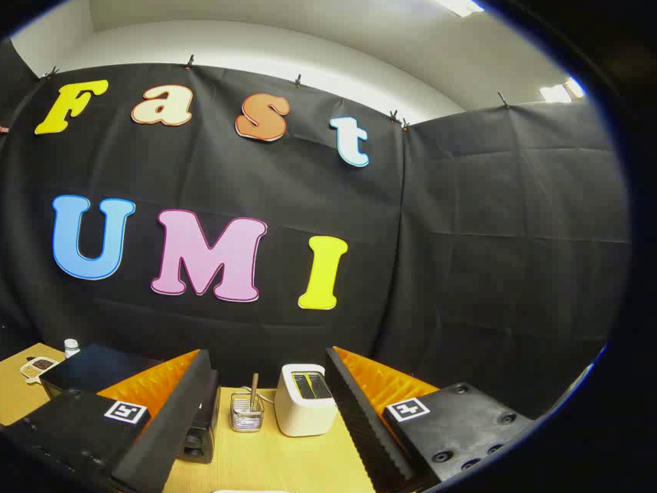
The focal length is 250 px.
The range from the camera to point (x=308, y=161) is thirty-eight inches.
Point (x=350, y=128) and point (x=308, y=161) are fourteen inches apart.
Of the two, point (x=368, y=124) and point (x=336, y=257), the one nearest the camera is point (x=336, y=257).
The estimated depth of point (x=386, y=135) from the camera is forty-seven inches.
